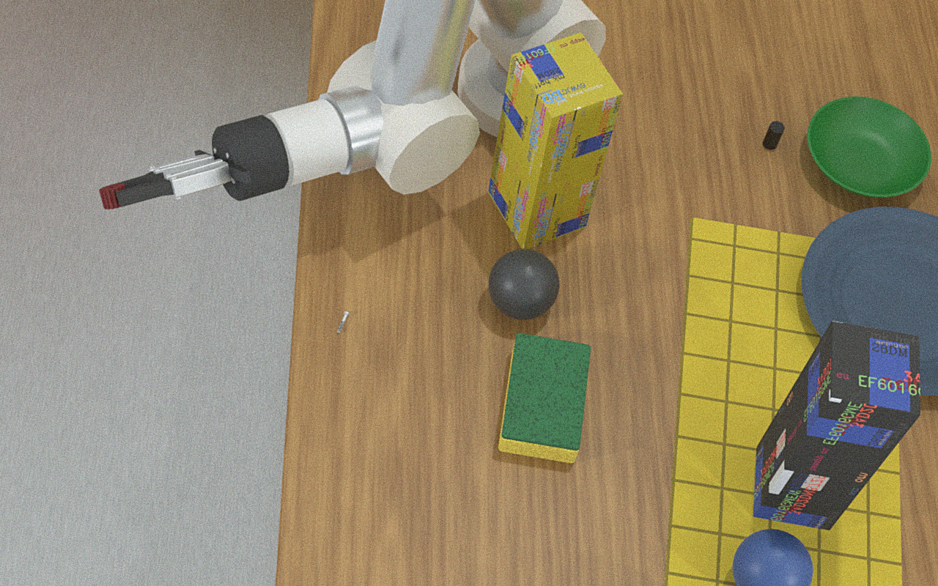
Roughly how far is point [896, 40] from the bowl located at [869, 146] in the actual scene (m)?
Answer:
0.17 m
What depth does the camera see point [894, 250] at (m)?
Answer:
1.43 m
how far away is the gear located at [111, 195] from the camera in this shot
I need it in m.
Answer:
1.21 m
